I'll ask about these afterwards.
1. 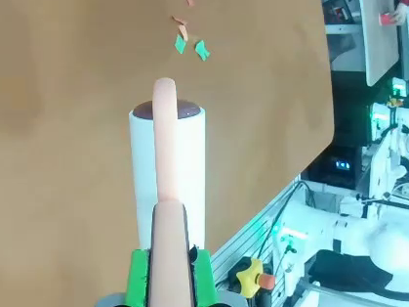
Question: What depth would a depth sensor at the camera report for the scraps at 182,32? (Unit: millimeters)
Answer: 510

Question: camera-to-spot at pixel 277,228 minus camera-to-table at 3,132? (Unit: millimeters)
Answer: 685

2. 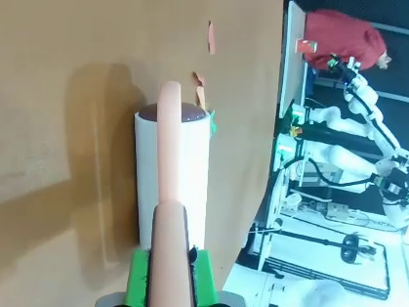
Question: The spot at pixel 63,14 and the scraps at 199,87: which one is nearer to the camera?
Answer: spot at pixel 63,14

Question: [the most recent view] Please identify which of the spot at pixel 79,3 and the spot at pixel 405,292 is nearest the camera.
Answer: spot at pixel 79,3

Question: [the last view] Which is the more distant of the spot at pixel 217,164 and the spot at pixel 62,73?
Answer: spot at pixel 217,164

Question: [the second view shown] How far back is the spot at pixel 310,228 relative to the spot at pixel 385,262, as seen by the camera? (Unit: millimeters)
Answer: 689

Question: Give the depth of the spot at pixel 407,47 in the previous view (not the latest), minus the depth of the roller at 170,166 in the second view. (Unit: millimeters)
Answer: 3223

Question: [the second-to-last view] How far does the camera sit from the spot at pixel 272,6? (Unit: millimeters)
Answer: 713

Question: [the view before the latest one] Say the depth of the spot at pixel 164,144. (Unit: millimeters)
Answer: 149

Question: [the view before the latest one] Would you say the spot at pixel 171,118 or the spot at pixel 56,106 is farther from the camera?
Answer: spot at pixel 56,106

